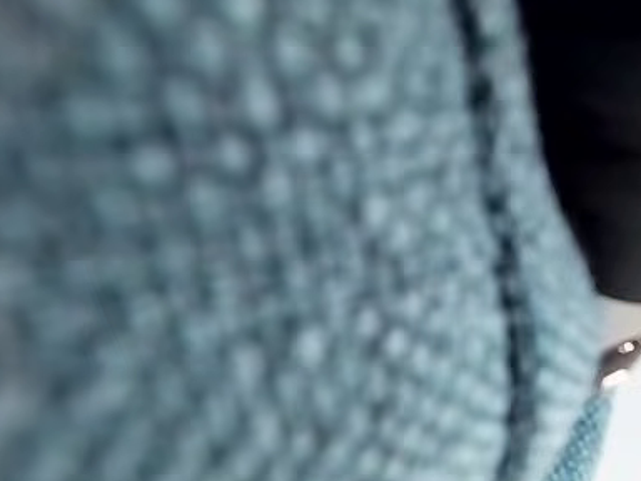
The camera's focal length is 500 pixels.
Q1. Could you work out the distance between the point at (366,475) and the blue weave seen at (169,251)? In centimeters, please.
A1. Best guess: 4.9 cm.

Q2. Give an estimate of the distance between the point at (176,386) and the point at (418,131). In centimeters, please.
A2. My estimate is 5.2 cm.

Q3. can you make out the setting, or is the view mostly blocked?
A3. mostly blocked by close-up fabric

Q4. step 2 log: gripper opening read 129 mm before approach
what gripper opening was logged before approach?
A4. 129 mm

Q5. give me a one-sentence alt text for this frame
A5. Blurry close-up of a blue-grey woven fabric with a dark seam along its right side.

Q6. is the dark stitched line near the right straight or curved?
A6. gently curved

